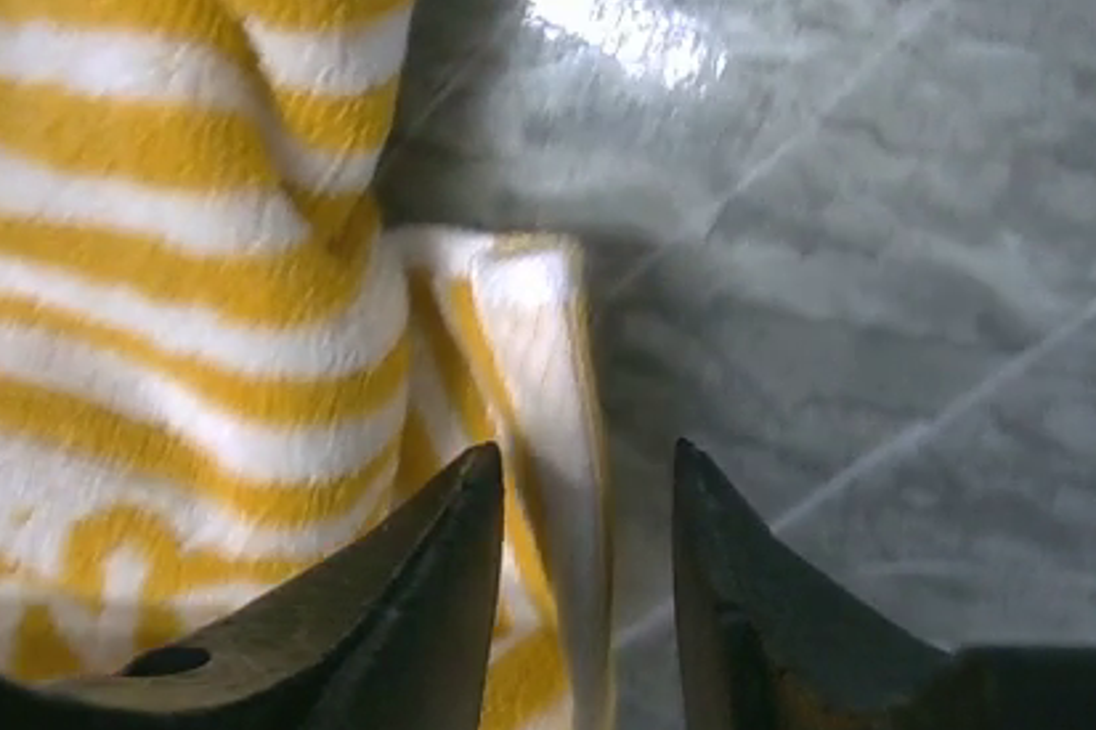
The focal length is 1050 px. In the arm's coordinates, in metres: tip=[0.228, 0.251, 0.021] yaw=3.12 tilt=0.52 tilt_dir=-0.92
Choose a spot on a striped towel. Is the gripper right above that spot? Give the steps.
Striped towel: at (102, 351)
Spot straight below the gripper: (582, 474)
Gap right in the picture ≈ -0.059 m
Gap up in the picture ≈ 0.021 m
Picture right, in the arm's axes = (cos(yaw), sin(yaw)) = (cos(3.12), sin(3.12)) = (-1.000, 0.022)
Picture up, in the arm's axes = (-sin(yaw), cos(yaw)) = (-0.022, -1.000)
Move = gap right · picture right + gap up · picture up = -0.059 · (-1.000, 0.022) + 0.021 · (-0.022, -1.000) = (0.059, -0.022) m
Target = tip + move = (0.228, 0.251) + (0.059, -0.022) = (0.287, 0.229) m
Distance to move = √(0.059² + (-0.022)²) = 0.063 m
Lined up (within 0.02 m)? 0.063 ≥ 0.02, so no
